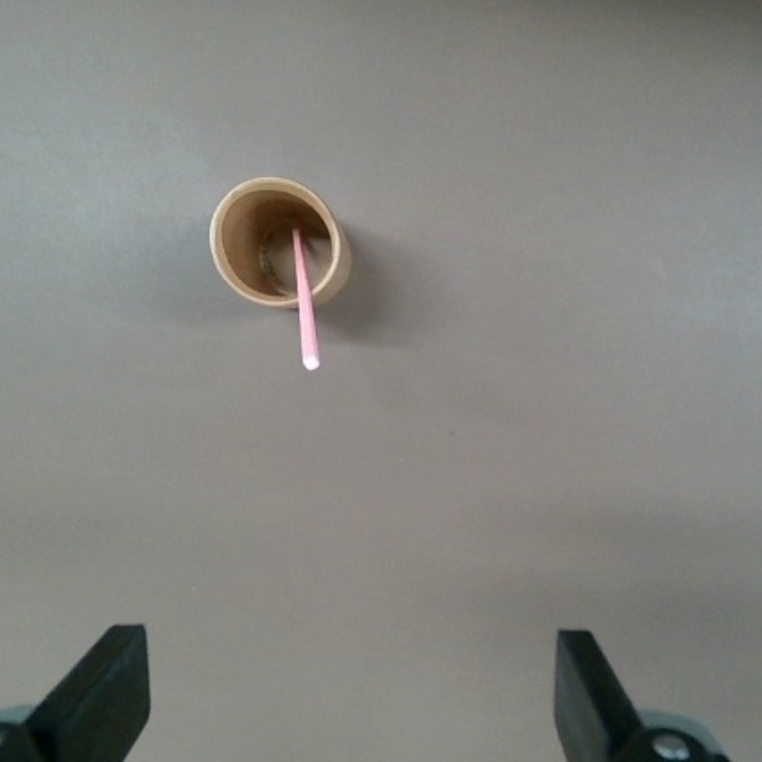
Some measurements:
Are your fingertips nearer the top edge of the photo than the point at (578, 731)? Yep.
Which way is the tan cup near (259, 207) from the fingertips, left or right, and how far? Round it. 3 inches to the left or so.
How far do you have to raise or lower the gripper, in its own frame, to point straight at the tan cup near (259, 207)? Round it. Move 6 inches up.
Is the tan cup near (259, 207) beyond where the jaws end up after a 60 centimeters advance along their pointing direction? Nope.
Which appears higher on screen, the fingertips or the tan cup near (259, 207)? In the photo, the tan cup near (259, 207) appears higher than the fingertips.
